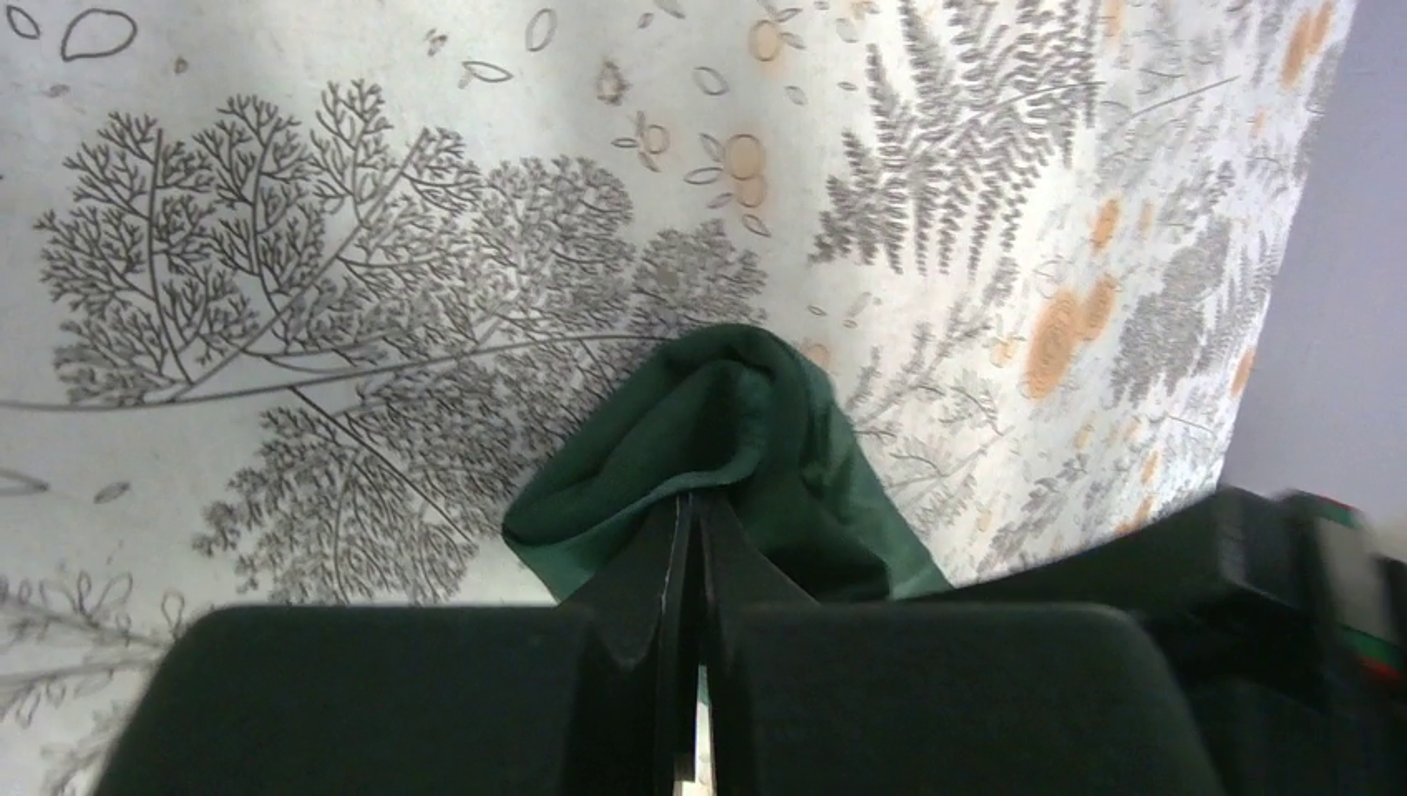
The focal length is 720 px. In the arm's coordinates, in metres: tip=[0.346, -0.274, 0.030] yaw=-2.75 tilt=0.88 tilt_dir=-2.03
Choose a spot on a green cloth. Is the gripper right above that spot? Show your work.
Green cloth: at (725, 422)
Where the gripper would land: (642, 467)
Offset right in the image ≈ 0.010 m
Offset up in the image ≈ 0.014 m
Image right, in the arm's axes = (cos(yaw), sin(yaw)) = (cos(-2.75), sin(-2.75)) = (-0.924, -0.382)
Image up, in the arm's axes = (-sin(yaw), cos(yaw)) = (0.382, -0.924)
Move = offset right × image right + offset up × image up = 0.010 × (-0.924, -0.382) + 0.014 × (0.382, -0.924) = (-0.004, -0.017) m
Target = tip + move = (0.346, -0.274) + (-0.004, -0.017) = (0.342, -0.291) m
Length of the move = √((-0.004)² + (-0.017)²) = 0.017 m
Lined up (within 0.02 m)? 0.017 < 0.02, so yes
